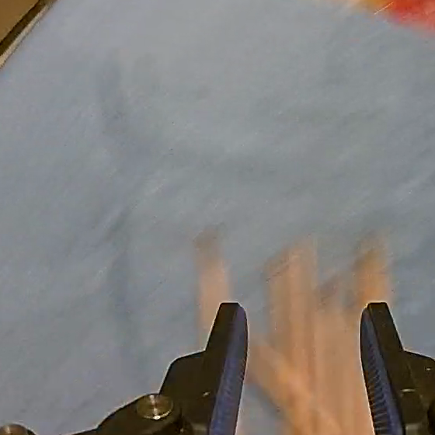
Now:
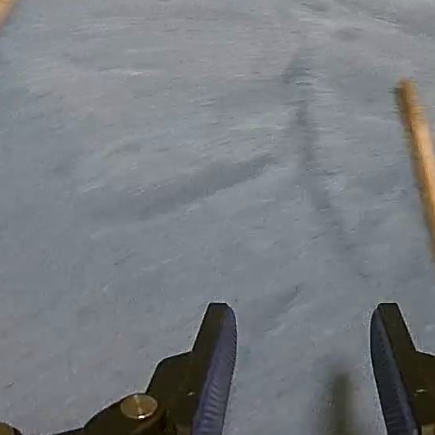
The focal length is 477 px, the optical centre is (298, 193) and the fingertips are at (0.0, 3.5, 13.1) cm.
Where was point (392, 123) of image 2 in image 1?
[190, 269]
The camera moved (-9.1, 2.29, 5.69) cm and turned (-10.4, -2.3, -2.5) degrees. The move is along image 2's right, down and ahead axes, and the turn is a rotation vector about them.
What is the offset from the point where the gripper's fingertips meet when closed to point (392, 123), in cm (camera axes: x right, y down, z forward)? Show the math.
Match in image 1: (190, 269)
Lens distortion: small
Without the rotation = (190, 269) rotated by (10.4, 2.3, 2.5) degrees = (210, 177)
Shift in x = 210 - 392 = -182 px
Pixels from centre = 210 - 298 = -88 px
Depth = (focal length * move right - pixels from centre * move ahead) / shift = (477 * (-9.1) - (-88) * 5.69) / (-182) = (-4340.7 - (-500.72)) / (-182) = -3839.98 / (-182) = 21.1 cm
Right of the camera = (x - centre x) * depth / focal length = (392 - 298) * 21.1 / 477 = 4.2 cm
Down from the camera = (y - centre y) * depth / focal length = (123 - 193) * 21.1 / 477 = -3.1 cm
From the fingertips = (right, down, depth) - fingertips = (4.2, -3.1, 21.1) - (0.0, 3.5, 13.1) = (4.2, -6.6, 8.0) cm
Between the fingers? no
